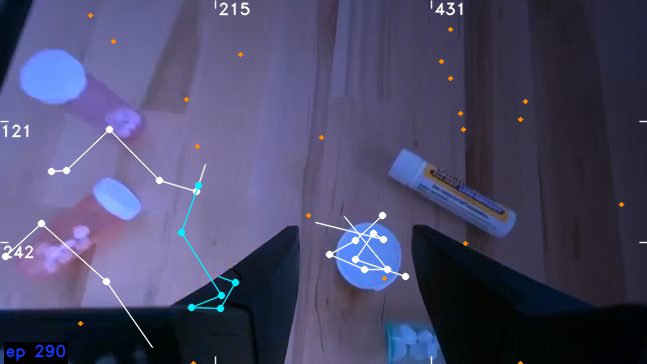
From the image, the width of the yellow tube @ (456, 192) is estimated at 1.8 centimeters.
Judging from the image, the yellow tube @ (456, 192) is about 7.3 centimeters long.
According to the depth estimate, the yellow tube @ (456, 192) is 17.8 centimeters from the camera.
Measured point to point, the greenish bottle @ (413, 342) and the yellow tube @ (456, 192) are 8.4 centimeters apart.
